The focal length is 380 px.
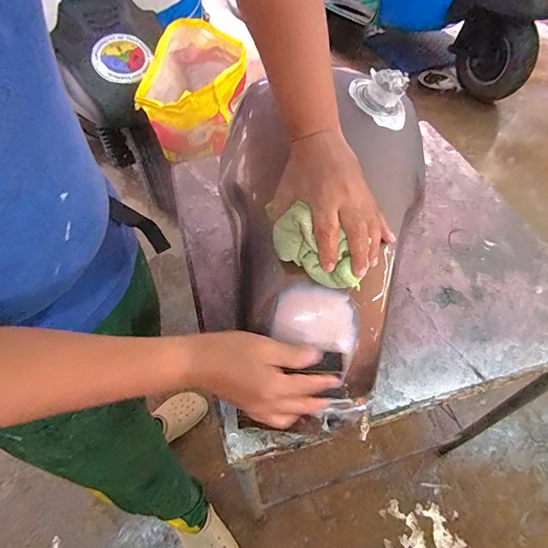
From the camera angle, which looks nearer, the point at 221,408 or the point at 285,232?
the point at 285,232

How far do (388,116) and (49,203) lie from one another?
0.42 metres

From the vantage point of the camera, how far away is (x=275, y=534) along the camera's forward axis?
1.00 m

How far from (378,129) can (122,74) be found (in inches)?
42.85

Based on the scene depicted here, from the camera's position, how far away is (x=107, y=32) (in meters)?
1.26

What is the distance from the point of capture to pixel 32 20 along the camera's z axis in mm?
260

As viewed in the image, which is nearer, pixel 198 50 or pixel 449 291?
pixel 449 291

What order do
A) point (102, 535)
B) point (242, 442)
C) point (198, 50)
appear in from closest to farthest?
point (242, 442), point (102, 535), point (198, 50)

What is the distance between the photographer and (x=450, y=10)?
2.14 meters

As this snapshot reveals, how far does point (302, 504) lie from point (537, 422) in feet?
2.48

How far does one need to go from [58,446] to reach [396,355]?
18.72 inches

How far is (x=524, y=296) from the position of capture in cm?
58.5

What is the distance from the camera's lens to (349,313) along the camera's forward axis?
1.402 ft

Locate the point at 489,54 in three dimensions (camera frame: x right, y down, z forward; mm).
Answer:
(1164, -1185, 2044)

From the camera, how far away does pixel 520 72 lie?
198.6cm

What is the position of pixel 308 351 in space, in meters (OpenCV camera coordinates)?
(0.038, 0.084, 0.410)

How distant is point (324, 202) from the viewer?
15.30 inches

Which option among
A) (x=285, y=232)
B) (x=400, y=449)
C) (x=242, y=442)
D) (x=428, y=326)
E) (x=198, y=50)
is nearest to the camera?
(x=285, y=232)

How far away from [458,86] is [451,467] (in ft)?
6.94

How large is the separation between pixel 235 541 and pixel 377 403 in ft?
2.42

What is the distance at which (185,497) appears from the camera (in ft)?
2.96

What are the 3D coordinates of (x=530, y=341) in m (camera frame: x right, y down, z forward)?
(0.366, 0.096, 0.540)

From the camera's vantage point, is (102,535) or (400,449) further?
(400,449)
